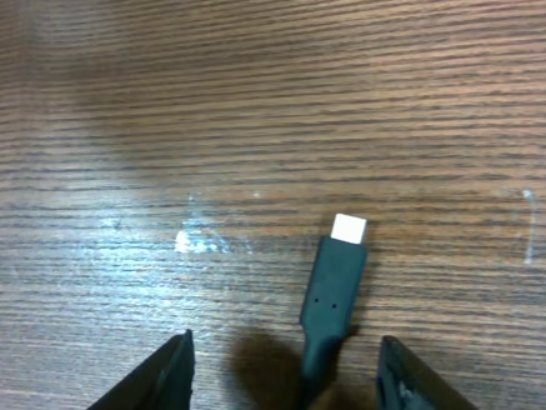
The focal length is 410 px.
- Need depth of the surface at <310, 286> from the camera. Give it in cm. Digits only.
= 10.1
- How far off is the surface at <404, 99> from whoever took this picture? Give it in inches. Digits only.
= 4.2
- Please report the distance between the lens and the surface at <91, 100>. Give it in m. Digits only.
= 0.132
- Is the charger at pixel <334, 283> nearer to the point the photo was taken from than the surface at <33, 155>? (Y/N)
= Y.
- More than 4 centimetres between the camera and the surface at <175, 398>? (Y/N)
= Y.
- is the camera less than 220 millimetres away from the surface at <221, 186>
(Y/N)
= Y.
